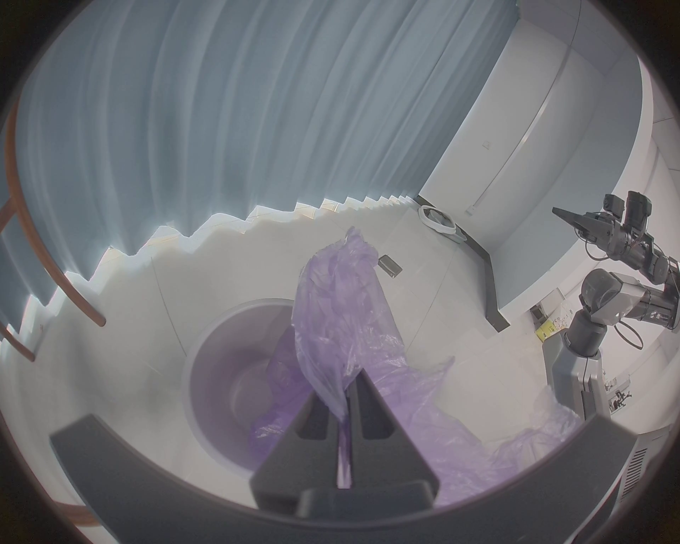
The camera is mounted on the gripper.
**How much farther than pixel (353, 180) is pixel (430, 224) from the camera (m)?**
0.555

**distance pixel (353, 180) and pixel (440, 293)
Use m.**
0.790

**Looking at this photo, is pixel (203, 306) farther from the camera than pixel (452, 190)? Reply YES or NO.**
NO

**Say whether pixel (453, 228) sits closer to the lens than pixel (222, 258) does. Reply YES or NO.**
NO

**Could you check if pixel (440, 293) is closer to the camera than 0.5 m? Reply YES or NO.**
NO

